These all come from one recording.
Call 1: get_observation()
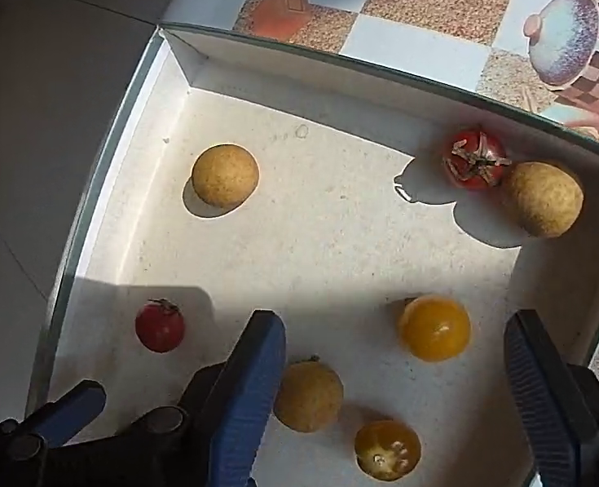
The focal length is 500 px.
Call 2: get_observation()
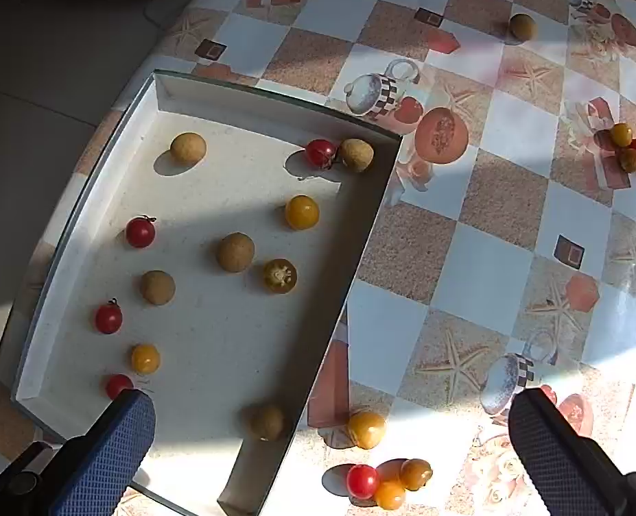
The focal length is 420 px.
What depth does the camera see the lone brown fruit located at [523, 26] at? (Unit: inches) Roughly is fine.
12 in.
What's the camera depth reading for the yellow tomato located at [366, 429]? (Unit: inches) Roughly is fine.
10 in.
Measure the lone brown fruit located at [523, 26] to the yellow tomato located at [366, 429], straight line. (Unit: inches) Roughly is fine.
14 in.
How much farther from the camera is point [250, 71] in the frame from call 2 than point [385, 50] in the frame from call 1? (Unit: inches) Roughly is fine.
6 in.
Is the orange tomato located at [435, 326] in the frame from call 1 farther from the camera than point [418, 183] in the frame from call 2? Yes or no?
No.
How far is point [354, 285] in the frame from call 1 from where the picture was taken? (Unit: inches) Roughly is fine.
7 in.
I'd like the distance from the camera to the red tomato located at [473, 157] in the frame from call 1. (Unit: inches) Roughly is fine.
6 in.
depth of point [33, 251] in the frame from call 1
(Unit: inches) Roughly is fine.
50 in.
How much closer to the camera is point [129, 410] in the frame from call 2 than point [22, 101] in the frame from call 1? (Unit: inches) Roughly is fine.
51 in.
